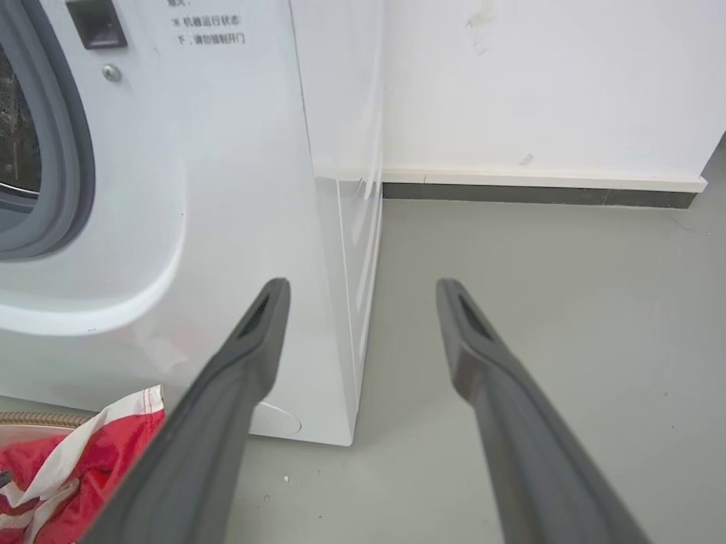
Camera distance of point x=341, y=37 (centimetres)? Approximately 25.0 cm.
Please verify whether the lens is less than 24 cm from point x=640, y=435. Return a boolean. False
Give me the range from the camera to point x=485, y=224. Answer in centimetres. Approximately 81.8 cm.
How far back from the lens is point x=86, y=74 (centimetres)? Approximately 18.9 cm.
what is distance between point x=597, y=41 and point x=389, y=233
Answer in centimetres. Approximately 50.8 cm.
